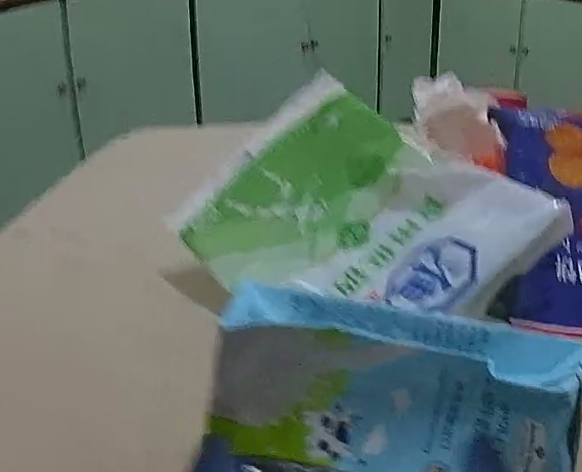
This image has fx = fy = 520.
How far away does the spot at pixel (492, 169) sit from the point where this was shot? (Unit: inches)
Roughly 9.2 in.
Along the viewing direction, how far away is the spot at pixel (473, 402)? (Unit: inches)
Roughly 5.6 in.
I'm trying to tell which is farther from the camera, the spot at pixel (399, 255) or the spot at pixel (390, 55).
The spot at pixel (390, 55).
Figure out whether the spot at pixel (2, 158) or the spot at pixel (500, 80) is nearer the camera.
The spot at pixel (2, 158).
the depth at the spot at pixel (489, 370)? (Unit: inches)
Roughly 5.5 in.
